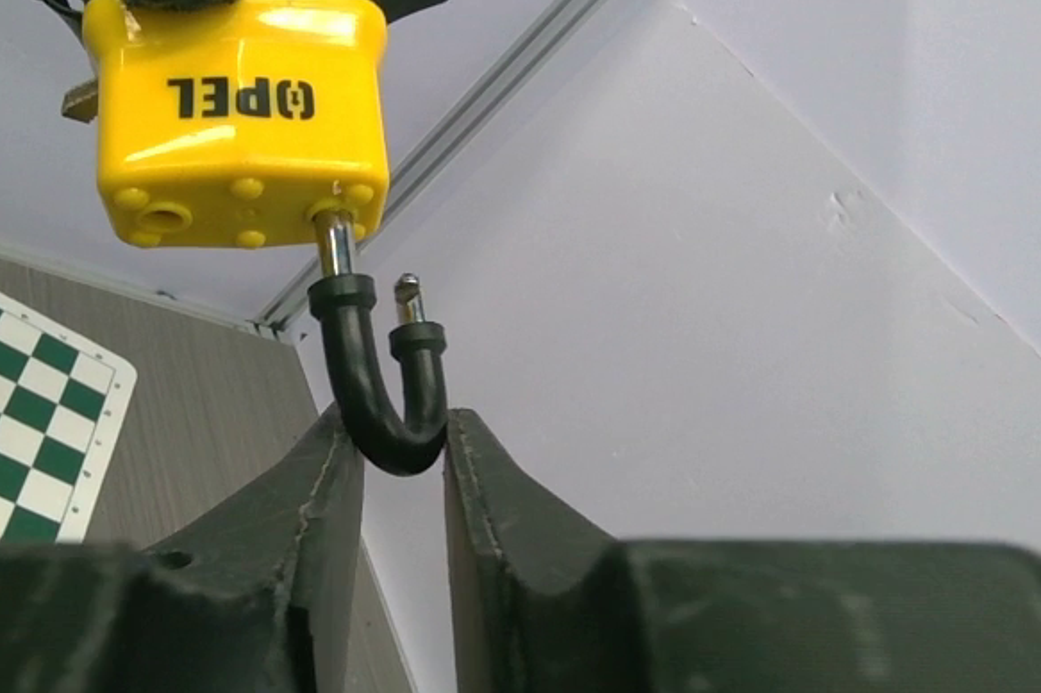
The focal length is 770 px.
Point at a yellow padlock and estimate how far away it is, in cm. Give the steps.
Location: (241, 136)
Edges: (97, 120), (379, 114)
Span in pixels = sqrt((379 - 97)^2 + (120 - 114)^2) = 282 px
Real span: about 4.3 cm
Depth = focal length * real span / span in pixels = 770 * 4.3 / 282 = 11.7 cm
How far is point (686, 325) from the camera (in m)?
0.69
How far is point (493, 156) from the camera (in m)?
0.88
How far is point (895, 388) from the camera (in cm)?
57.5
